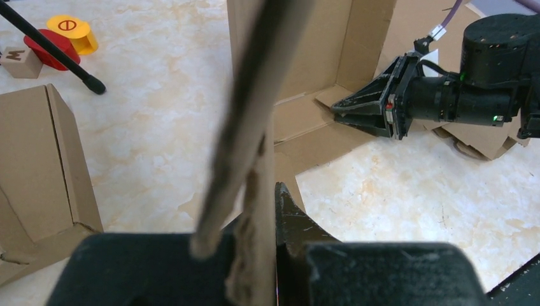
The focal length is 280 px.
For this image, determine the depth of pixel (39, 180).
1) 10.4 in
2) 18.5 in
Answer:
1
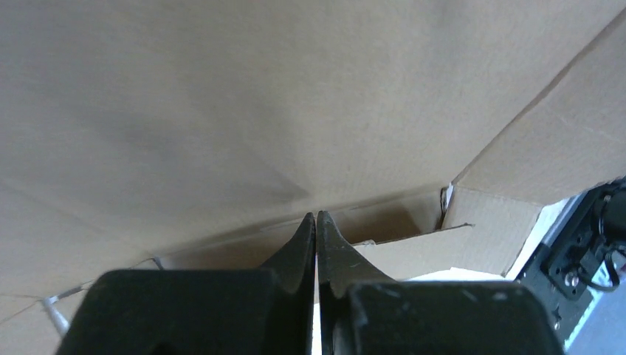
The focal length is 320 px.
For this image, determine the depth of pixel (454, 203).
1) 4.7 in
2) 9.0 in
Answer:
2
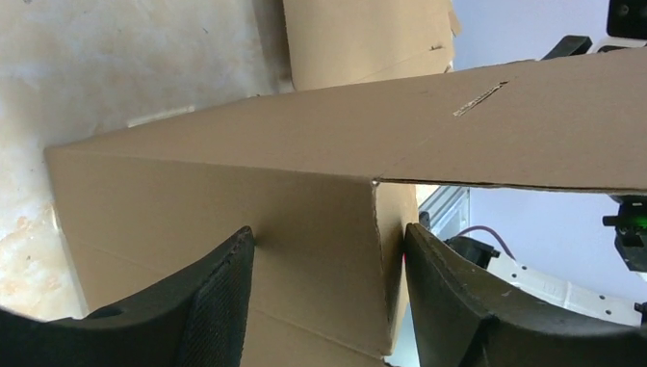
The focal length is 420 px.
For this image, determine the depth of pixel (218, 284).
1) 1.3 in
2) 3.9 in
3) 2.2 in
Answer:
2
